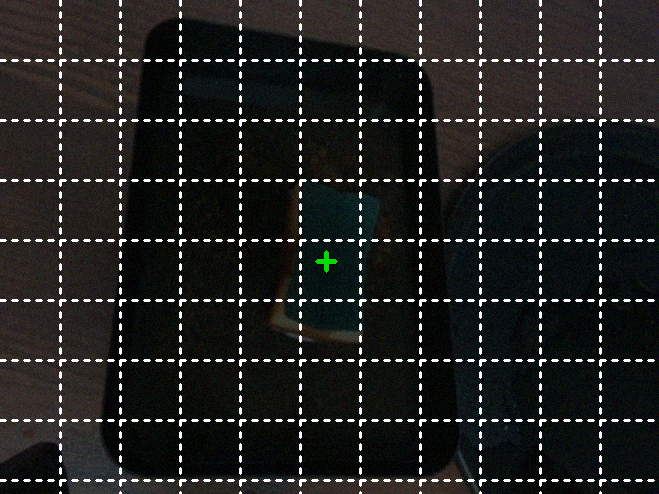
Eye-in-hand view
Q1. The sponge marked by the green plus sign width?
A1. approximately 5.1 cm

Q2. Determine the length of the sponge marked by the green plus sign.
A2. approximately 9.2 cm

